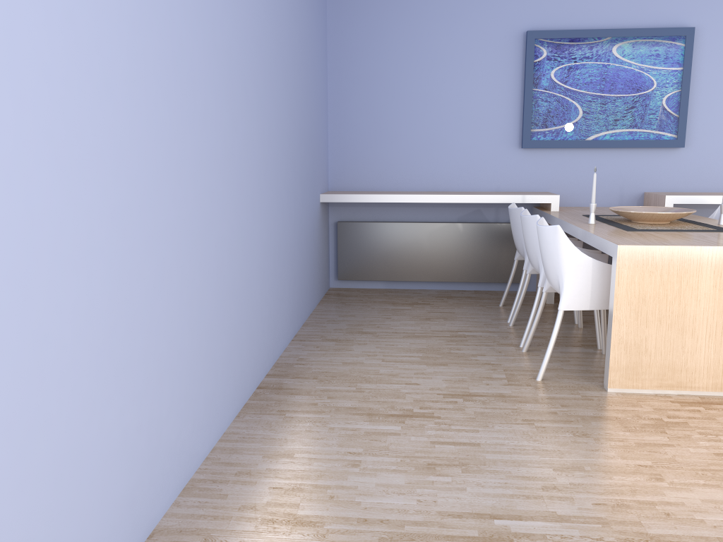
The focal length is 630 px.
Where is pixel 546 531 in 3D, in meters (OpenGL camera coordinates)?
(0.56, -0.79, -1.90)

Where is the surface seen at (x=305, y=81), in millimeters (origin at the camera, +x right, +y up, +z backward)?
(-378, 1278, -4221)

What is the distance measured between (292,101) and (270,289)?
1235 millimetres

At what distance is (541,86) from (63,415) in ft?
14.7

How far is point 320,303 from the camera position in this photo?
16.1 feet

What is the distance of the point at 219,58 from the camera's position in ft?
8.09

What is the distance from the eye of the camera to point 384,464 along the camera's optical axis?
2324 mm

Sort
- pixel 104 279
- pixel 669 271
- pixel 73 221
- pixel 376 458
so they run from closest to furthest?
pixel 73 221 < pixel 104 279 < pixel 376 458 < pixel 669 271

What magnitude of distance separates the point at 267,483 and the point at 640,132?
13.7ft

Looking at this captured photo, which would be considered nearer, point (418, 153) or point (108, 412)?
point (108, 412)

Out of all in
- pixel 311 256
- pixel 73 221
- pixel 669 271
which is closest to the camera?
pixel 73 221

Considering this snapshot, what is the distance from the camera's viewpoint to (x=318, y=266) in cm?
485

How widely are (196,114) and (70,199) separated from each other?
881 millimetres

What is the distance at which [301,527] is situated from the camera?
192 centimetres

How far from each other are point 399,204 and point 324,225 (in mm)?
675

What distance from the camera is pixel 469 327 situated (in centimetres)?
418

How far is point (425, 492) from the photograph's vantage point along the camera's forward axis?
6.96 feet

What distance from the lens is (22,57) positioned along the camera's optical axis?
4.13ft

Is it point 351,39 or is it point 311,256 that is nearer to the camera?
point 311,256

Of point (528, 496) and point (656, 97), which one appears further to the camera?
point (656, 97)

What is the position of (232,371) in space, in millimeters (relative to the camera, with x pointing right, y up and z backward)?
(-555, -433, -2695)

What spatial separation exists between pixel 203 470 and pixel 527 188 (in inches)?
148

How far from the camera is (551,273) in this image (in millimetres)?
3225
